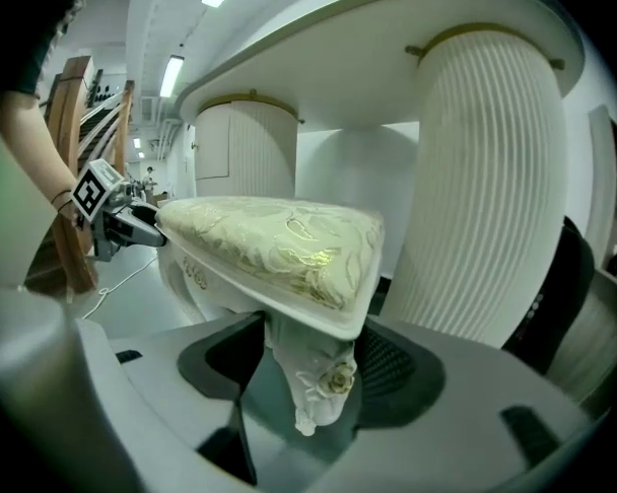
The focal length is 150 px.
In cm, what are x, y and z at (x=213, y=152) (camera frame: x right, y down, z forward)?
(-23.1, -22.7, 30.0)

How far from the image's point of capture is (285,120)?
382 mm

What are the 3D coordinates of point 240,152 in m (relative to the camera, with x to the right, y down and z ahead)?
(-0.167, -0.227, 0.317)

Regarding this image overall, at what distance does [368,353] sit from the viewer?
7.0cm

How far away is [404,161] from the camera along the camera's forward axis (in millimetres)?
497

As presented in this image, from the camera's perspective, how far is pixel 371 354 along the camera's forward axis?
6.8 centimetres

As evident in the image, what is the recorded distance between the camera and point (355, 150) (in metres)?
0.605

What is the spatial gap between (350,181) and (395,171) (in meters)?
0.204

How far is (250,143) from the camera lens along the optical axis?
12.46 inches

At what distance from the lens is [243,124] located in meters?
0.277

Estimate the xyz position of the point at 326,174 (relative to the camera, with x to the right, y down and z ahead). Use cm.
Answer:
(8.8, -35.4, 71.1)

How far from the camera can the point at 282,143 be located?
1.295 ft

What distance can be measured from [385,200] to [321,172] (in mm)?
339

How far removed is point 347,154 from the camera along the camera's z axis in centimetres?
63.3

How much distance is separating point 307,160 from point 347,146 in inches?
8.73

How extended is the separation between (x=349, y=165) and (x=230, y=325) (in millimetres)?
746
